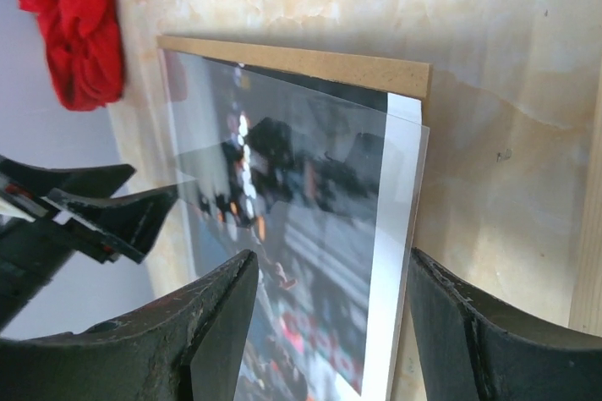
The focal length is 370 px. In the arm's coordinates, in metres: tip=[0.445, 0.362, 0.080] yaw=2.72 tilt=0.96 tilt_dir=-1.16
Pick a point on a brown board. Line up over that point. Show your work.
Brown board: pixel (303, 59)
Going straight down, the gripper lands at: (393, 231)
Error right in the picture ≈ -0.061 m
Error up in the picture ≈ 0.080 m
Picture right, in the arm's axes = (cos(yaw), sin(yaw)) = (cos(2.72), sin(2.72)) = (-0.912, 0.409)
Picture up, in the arm's axes = (-sin(yaw), cos(yaw)) = (-0.409, -0.912)
Move = error right · picture right + error up · picture up = -0.061 · (-0.912, 0.409) + 0.080 · (-0.409, -0.912) = (0.023, -0.098) m
New position = tip + move = (0.445, 0.362) + (0.023, -0.098) = (0.468, 0.264) m
Length of the move = √(0.023² + (-0.098)²) = 0.101 m
Lined up to begin with (within 0.02 m)? 0.101 ≥ 0.02, so no
